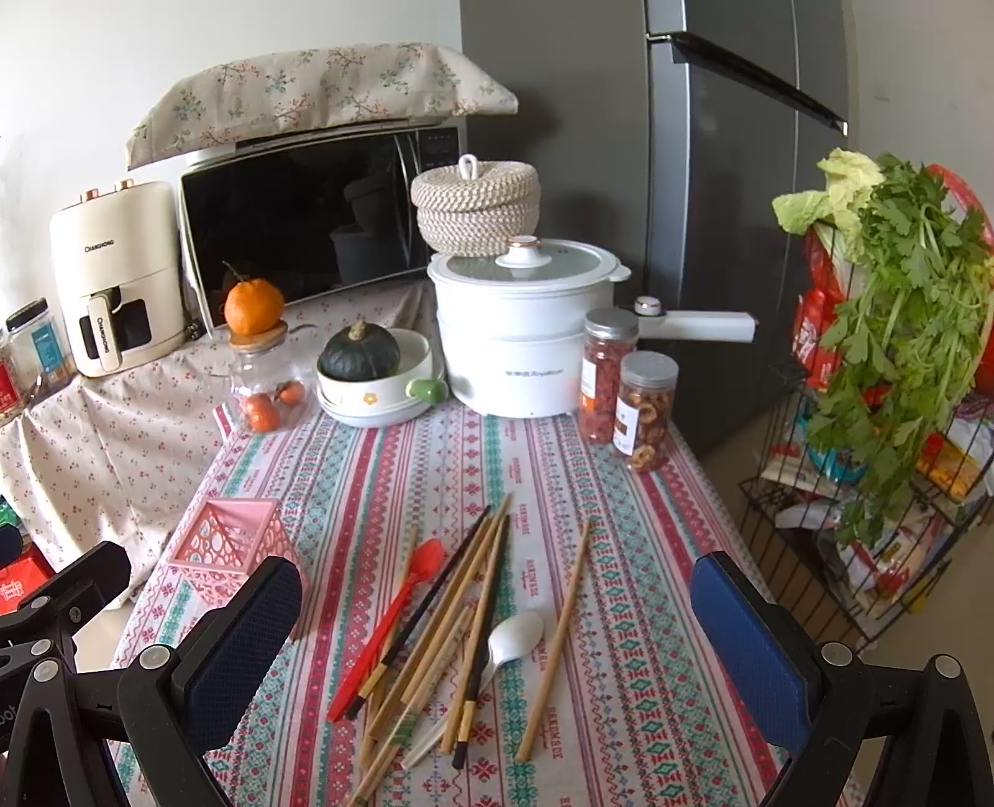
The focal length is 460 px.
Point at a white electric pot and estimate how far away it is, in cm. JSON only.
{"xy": [512, 312], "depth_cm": 48.5}
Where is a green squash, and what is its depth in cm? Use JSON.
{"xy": [364, 351], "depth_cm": 54.8}
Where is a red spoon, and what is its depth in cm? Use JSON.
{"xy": [426, 562], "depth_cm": 39.8}
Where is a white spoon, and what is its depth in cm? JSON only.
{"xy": [515, 637], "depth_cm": 32.3}
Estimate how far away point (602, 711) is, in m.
0.272
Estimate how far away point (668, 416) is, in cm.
45.8
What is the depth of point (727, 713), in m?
0.250
